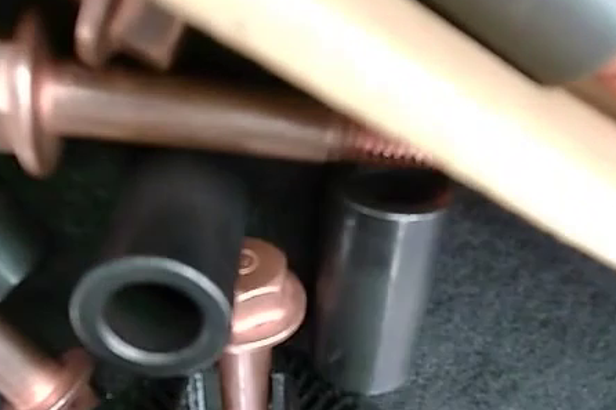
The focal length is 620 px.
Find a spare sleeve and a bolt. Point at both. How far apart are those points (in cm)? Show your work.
Spare sleeve: pixel (381, 296), depth ≈ 9.9 cm
Bolt: pixel (263, 304), depth ≈ 10.0 cm
Offset in the image plane ≈ 1.9 cm
Depth offset = 10.0 − 9.9 = 0.1 cm
Total distance = √(offset in the image plane² + depth offset²) = √(1.9² + 0.1²) = 1.9 cm
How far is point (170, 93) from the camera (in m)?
0.09
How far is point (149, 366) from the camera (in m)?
0.09
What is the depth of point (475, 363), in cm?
10.6
